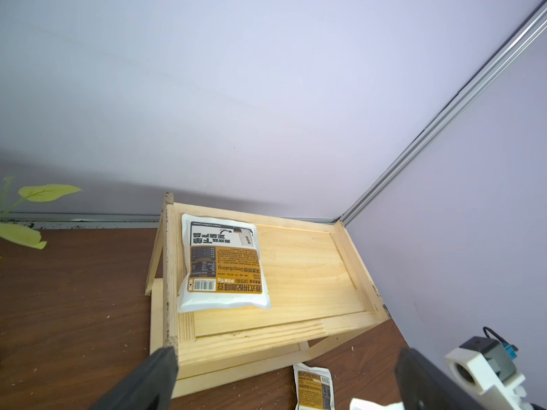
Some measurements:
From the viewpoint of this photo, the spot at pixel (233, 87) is 388mm away.
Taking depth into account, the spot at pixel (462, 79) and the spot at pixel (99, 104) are 749mm apart.
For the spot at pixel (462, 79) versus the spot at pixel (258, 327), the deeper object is the spot at pixel (462, 79).
